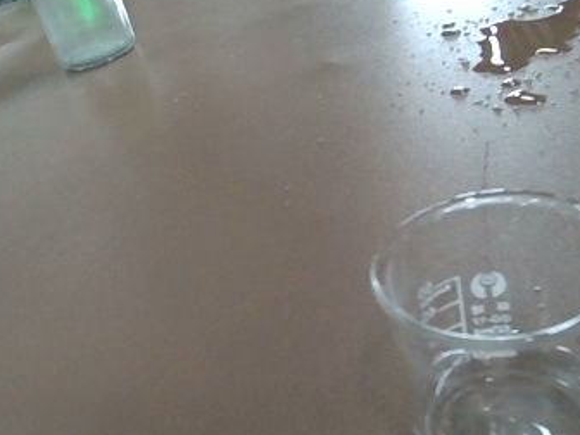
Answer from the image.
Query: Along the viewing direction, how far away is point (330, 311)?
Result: around 22.4cm
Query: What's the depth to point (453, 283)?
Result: around 22.1cm
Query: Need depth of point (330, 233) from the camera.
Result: around 26.5cm
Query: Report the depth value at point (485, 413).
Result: around 17.1cm
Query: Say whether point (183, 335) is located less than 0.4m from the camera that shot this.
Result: yep
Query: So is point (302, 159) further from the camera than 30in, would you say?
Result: nope
